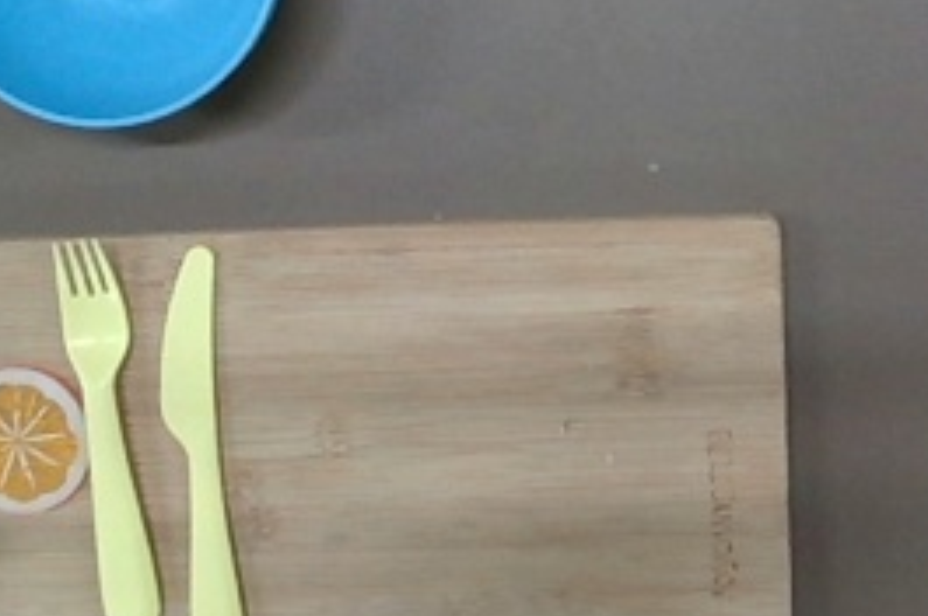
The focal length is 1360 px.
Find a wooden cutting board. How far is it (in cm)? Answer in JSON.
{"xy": [509, 432], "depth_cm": 53.5}
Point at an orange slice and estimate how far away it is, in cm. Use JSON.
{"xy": [19, 425], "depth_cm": 53.2}
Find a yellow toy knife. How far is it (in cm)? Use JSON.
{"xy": [190, 330], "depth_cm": 53.1}
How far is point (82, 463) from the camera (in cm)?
53.2
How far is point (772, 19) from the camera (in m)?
0.541
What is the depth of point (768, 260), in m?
0.531
